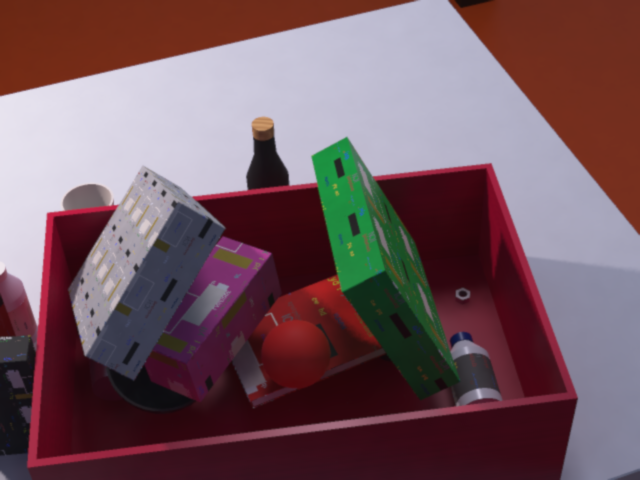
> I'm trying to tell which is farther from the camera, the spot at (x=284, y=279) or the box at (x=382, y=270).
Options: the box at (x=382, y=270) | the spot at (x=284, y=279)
the spot at (x=284, y=279)
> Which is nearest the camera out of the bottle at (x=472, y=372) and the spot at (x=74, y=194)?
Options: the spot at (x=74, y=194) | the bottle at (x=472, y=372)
the bottle at (x=472, y=372)
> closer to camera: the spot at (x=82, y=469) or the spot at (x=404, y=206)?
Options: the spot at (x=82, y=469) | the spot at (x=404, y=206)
the spot at (x=82, y=469)
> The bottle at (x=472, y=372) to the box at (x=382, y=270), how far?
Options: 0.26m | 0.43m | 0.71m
0.26m
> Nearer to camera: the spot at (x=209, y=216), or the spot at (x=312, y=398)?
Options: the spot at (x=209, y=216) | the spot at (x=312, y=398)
the spot at (x=209, y=216)
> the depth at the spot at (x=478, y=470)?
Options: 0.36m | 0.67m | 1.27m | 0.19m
1.27m
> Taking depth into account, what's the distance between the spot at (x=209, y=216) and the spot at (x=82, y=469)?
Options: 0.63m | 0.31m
0.31m
